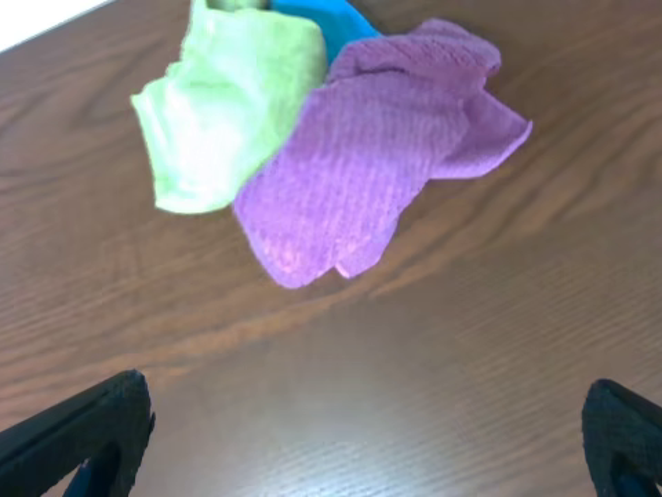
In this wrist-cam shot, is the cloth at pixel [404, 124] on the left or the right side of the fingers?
right
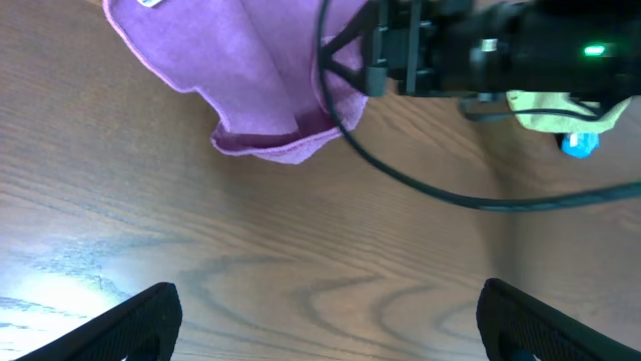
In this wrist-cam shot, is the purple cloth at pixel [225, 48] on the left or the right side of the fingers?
left
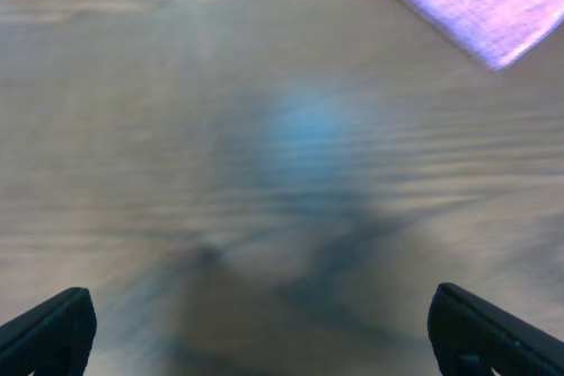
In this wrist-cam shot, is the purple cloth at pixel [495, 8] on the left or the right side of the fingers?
right
